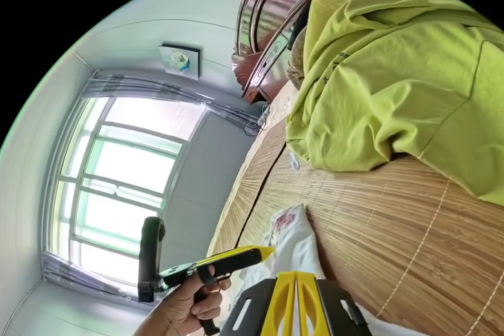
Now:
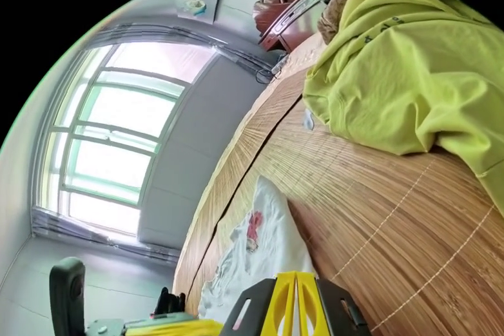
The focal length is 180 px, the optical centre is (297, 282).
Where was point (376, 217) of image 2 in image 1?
[359, 224]
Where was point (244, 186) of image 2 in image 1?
[248, 230]
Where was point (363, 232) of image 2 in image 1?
[352, 239]
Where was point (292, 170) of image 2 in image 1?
[287, 207]
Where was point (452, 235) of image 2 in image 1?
[423, 217]
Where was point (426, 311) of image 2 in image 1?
[418, 285]
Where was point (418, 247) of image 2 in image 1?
[398, 236]
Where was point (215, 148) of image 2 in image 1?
[216, 201]
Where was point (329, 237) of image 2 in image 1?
[325, 252]
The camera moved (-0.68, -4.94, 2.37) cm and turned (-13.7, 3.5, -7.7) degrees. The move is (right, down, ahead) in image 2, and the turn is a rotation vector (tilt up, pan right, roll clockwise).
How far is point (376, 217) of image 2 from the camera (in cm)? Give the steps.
Same point in image 1: (359, 224)
Lens distortion: too large to triangulate
Estimated depth ≈ 20.8 cm
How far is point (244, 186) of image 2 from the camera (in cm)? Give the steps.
Same point in image 1: (248, 230)
Lens distortion: too large to triangulate
Estimated depth ≈ 62.5 cm
